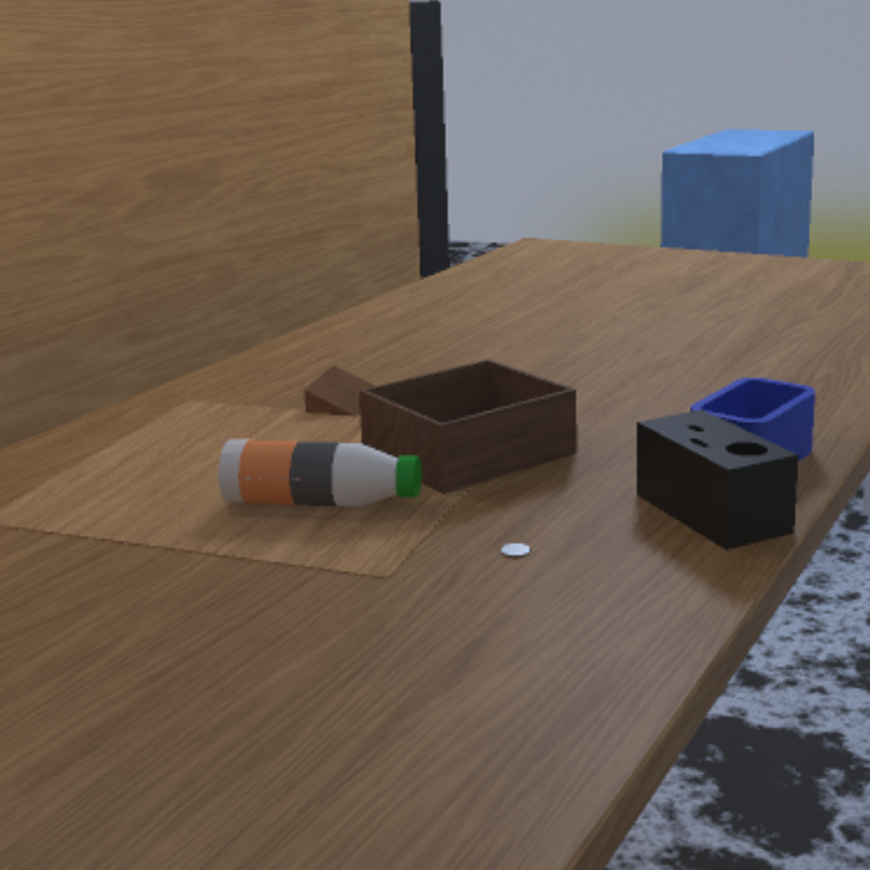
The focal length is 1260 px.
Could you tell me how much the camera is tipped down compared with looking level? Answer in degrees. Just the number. 20
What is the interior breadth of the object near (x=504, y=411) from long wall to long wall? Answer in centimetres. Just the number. 11
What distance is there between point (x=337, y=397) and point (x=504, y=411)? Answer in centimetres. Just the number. 23
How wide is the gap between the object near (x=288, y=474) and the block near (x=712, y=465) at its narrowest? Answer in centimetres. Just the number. 16
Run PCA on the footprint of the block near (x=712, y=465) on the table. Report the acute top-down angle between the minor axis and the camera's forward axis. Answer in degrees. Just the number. 66
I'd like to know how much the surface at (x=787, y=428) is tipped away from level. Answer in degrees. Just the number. 89
